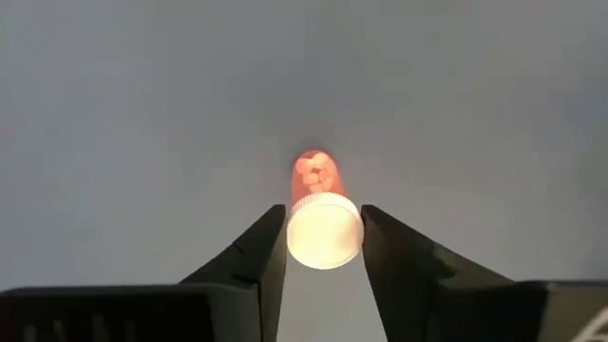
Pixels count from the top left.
Q: I'm trying to tell which is farther from the camera, the pink-red bottle seen at (321, 218) or point (341, 174).
A: Point (341, 174) is the more distant one.
Q: Estimate depth: point (343, 262).
A: It's 10.0 cm away.
Q: Which is further off, point (181, 261) or point (309, 233)?
A: Looks like point (181, 261).
Q: Is point (44, 152) nearer the camera than point (373, 75), or is it the reverse?
A: point (373, 75)
Q: What's the depth to point (254, 140)?
A: Looks like 15.5 cm.
